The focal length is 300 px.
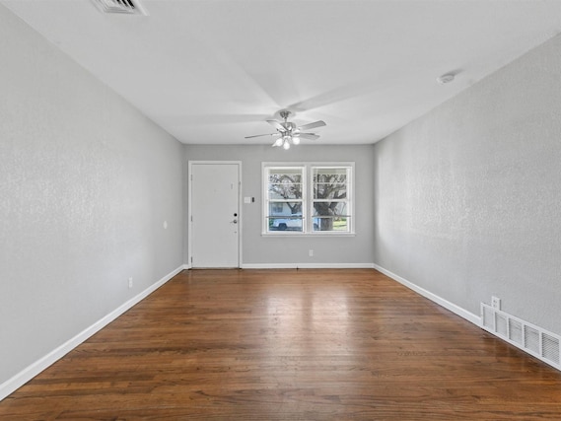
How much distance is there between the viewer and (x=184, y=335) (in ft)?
8.78

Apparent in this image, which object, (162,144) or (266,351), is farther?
(162,144)

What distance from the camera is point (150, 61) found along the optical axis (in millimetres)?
2444

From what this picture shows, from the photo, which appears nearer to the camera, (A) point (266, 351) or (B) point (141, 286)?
(A) point (266, 351)

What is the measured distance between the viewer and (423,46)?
2.32 metres

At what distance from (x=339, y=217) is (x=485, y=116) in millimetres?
3209

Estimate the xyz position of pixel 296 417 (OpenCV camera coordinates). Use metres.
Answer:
(0.08, 1.16, 1.67)

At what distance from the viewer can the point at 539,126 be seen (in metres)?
2.34

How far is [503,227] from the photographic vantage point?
2.68 metres

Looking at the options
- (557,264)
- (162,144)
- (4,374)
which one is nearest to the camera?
(4,374)

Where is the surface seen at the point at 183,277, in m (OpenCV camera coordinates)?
(-1.63, 1.13, 4.92)

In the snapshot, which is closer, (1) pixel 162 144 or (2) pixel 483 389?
(2) pixel 483 389

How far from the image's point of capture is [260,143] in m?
5.54

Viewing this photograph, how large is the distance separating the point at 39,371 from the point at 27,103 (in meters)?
1.86

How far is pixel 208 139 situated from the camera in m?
5.15

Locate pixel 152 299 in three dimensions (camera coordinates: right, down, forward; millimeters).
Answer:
(-1649, 1139, 3746)

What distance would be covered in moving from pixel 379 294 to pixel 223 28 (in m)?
3.56

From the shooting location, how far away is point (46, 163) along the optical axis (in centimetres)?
211

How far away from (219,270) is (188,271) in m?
0.55

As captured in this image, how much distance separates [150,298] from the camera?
3787 mm

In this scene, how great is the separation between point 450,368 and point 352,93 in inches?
103

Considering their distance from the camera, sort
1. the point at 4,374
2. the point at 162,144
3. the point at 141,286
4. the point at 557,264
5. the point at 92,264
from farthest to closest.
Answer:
the point at 162,144, the point at 141,286, the point at 92,264, the point at 557,264, the point at 4,374

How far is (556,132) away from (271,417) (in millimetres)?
2708
